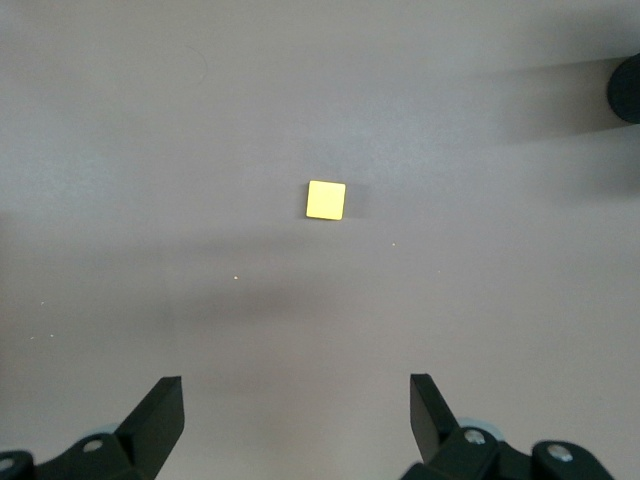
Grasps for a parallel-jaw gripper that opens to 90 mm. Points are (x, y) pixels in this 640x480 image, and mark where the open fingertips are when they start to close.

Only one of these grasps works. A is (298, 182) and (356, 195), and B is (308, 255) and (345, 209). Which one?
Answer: A

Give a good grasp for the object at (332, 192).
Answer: [[302, 197], [349, 202]]

